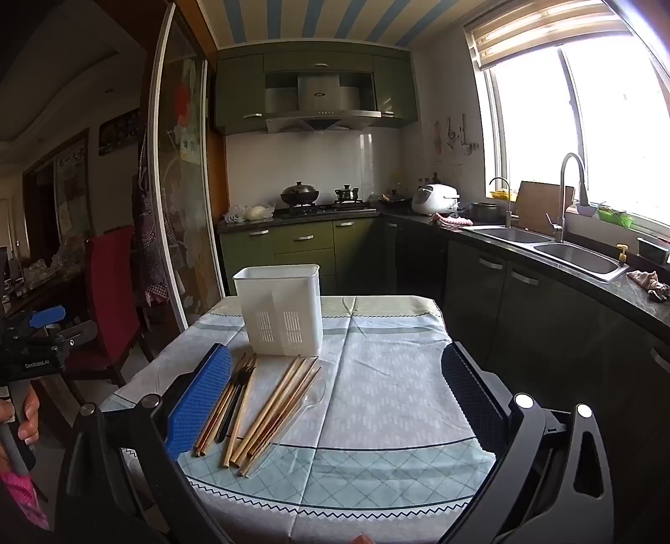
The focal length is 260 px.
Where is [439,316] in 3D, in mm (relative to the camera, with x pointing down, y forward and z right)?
(93, 564, 250)

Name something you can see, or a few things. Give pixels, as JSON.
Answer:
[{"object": "clear spoon", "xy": [312, 400]}]

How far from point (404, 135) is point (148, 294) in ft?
8.39

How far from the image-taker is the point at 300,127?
2016 millimetres

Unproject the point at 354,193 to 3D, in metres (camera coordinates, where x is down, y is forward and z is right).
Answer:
(-0.719, 2.151, 0.190)

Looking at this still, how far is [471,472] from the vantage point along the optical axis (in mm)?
200

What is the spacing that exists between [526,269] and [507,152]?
1.14 meters

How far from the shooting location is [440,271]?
1267 mm

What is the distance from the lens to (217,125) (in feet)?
5.43

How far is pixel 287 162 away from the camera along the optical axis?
223.1 centimetres

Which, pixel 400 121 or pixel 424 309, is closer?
pixel 424 309

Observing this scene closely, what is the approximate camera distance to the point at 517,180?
4.197 ft

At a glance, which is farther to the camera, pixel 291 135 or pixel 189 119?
pixel 291 135

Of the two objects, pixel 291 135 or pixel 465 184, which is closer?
pixel 465 184

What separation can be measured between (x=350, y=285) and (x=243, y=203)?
1257mm

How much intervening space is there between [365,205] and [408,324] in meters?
1.81

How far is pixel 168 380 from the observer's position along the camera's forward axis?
0.38 m

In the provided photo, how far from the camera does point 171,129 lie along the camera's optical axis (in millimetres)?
950
